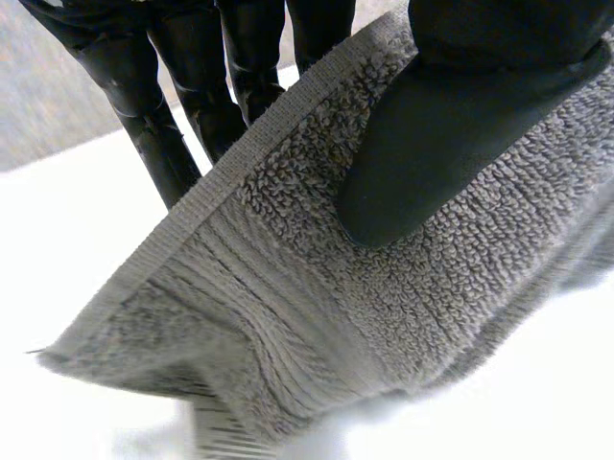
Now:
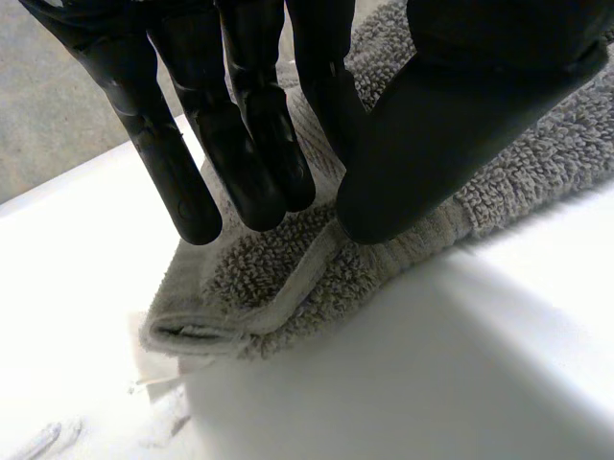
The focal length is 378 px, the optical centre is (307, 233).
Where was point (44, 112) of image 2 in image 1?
out of view
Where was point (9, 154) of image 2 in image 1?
out of view
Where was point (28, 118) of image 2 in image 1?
out of view
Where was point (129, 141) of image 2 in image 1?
[63, 152]
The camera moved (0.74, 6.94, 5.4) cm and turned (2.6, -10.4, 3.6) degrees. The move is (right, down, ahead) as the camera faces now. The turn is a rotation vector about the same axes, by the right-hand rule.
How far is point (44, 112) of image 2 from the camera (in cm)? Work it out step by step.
Same point in image 1: out of view, so can't triangulate
Estimated depth ≈ 55.2 cm
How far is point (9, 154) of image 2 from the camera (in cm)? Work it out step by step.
Same point in image 1: out of view, so can't triangulate
Estimated depth ≈ 55.7 cm
